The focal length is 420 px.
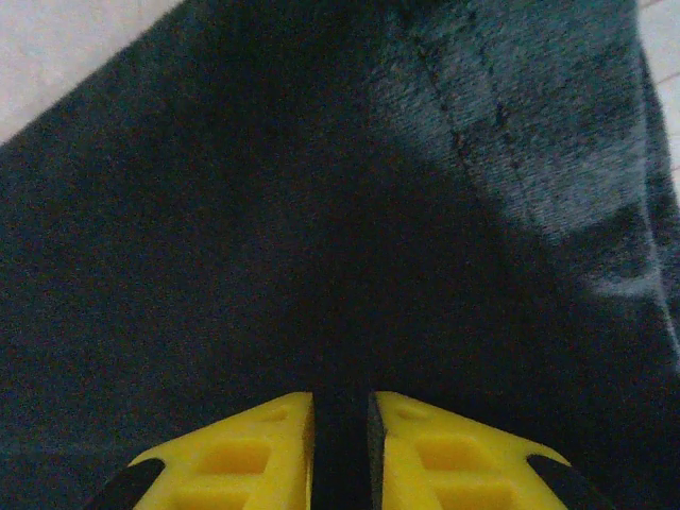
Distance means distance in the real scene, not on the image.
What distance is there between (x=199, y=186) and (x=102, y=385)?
64mm

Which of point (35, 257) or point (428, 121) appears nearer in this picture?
point (428, 121)

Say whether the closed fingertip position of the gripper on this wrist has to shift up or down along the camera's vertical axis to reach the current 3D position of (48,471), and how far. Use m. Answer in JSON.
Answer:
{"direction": "down", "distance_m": 0.031}

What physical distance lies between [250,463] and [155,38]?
7.3cm

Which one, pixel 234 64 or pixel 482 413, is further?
pixel 482 413

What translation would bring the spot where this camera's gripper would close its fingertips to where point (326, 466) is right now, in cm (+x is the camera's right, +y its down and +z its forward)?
(-0.4, 1.9, 1.5)

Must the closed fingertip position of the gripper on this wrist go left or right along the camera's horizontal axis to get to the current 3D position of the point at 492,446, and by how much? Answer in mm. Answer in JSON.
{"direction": "right", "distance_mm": 23}

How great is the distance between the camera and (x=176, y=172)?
3.10 inches

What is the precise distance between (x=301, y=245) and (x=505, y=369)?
0.161 feet

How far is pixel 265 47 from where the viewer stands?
67 millimetres

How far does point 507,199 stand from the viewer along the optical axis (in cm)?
7.1

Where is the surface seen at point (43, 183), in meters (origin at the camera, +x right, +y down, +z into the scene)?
(-0.059, -0.015, 0.084)

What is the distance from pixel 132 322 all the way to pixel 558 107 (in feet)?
0.31

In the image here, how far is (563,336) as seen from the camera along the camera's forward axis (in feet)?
0.26

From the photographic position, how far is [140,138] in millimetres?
77

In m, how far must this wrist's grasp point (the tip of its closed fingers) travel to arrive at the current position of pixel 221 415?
0.03

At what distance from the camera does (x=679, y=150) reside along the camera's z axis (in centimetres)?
6.4

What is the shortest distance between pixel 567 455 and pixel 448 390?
0.106 ft

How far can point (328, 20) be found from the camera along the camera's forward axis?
64 millimetres

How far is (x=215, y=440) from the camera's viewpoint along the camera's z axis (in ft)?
0.23

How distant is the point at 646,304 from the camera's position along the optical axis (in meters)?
0.07

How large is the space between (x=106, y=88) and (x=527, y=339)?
0.09 m

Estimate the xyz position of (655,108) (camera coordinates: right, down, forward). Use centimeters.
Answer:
(4.8, -2.2, 6.2)

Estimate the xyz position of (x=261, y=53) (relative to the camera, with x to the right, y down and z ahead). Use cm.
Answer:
(-1.2, -3.3, 6.7)

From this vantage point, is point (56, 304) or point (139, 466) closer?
point (139, 466)
